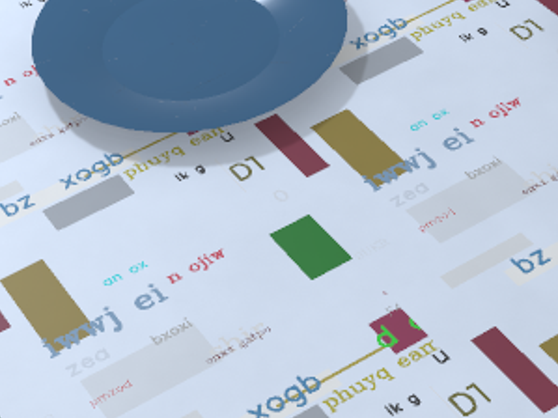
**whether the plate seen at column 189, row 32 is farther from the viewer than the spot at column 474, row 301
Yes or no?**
yes

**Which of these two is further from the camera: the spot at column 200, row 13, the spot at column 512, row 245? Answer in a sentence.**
I think the spot at column 200, row 13.

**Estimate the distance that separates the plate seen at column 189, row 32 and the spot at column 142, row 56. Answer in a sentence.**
That's roughly 0.033 m.

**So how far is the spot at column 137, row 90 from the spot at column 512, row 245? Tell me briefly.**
Approximately 0.231 m.

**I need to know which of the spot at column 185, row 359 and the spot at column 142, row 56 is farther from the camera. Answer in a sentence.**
The farther one is the spot at column 142, row 56.

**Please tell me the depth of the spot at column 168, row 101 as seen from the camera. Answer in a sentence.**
I'd estimate 0.853 m.

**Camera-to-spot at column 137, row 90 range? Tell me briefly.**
Somewhere near 0.864 m.

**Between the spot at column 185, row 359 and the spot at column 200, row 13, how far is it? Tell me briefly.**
approx 0.256 m

